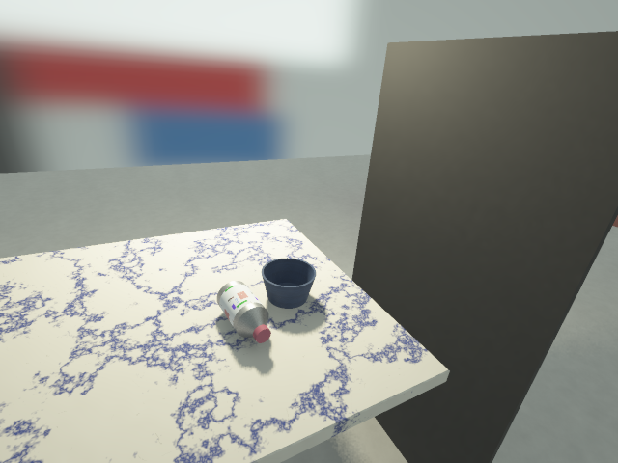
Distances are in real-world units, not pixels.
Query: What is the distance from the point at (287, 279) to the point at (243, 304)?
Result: Approximately 18.8cm
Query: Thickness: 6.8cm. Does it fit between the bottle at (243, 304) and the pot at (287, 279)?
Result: No
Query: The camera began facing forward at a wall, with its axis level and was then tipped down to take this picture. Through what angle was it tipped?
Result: Approximately 25°
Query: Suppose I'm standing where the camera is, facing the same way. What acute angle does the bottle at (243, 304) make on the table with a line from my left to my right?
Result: Approximately 55°
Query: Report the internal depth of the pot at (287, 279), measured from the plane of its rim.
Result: Approximately 5.8cm
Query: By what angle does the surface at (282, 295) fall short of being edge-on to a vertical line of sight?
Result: Approximately 13°
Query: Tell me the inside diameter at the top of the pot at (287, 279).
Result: Approximately 11.1cm
